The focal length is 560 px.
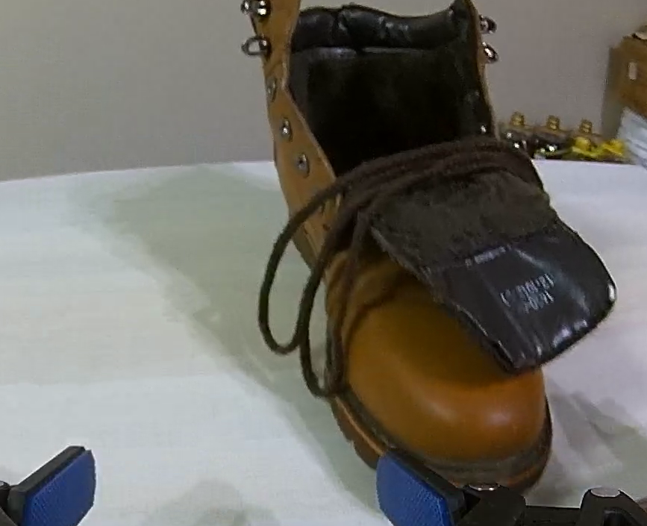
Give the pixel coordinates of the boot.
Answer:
(413, 307)

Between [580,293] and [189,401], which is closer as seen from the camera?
[580,293]

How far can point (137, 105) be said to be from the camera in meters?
1.45

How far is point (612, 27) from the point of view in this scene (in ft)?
5.29

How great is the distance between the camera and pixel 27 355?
27.7cm

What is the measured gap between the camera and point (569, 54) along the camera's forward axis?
1.64 metres

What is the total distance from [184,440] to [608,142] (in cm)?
199.3

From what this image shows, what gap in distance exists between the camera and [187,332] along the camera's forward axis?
0.30m

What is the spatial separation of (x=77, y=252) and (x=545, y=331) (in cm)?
30.3

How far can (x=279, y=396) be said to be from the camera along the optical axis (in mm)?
269

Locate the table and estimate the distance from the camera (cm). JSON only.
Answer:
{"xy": [10, 307], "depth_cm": 30.9}

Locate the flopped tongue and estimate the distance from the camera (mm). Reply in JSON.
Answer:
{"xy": [495, 269], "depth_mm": 213}

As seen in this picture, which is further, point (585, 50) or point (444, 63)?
point (585, 50)

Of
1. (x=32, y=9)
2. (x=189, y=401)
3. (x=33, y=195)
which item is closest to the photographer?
(x=189, y=401)

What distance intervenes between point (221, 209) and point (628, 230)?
0.35 m

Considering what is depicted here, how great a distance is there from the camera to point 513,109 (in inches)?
67.36

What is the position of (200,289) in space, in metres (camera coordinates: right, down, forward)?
(-0.075, 0.016, 0.336)

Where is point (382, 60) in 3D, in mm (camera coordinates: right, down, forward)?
(37, -118, 309)

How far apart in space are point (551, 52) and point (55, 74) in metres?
1.50

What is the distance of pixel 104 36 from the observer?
4.327 feet
